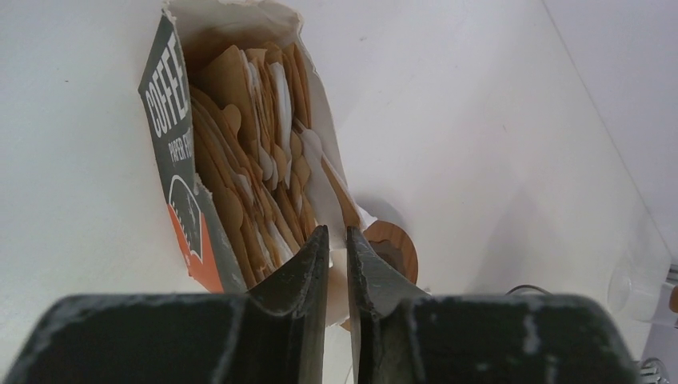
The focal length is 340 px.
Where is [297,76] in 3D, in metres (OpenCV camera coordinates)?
(-0.019, -0.051, 0.150)

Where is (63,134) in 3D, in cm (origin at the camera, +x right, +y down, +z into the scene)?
(-16.6, -3.5, 20.4)

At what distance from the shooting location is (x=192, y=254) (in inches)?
8.11

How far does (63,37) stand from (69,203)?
9.9cm

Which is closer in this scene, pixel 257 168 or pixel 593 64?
pixel 257 168

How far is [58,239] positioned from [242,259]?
0.486 ft

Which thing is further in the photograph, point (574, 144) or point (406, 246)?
point (574, 144)

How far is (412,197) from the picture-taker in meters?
0.351

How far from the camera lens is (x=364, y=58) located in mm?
311

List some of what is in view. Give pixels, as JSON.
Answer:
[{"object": "orange-and-grey cardboard filter box", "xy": [172, 160]}]

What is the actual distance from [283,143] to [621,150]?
664 millimetres

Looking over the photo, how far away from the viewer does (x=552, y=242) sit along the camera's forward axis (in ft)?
1.629

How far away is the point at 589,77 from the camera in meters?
0.497

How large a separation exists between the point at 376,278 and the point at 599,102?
0.606 meters

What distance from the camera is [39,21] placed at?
0.641 feet

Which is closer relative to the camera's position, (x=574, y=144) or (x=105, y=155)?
(x=105, y=155)

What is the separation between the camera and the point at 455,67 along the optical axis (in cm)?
37.1

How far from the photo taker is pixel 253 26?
142mm
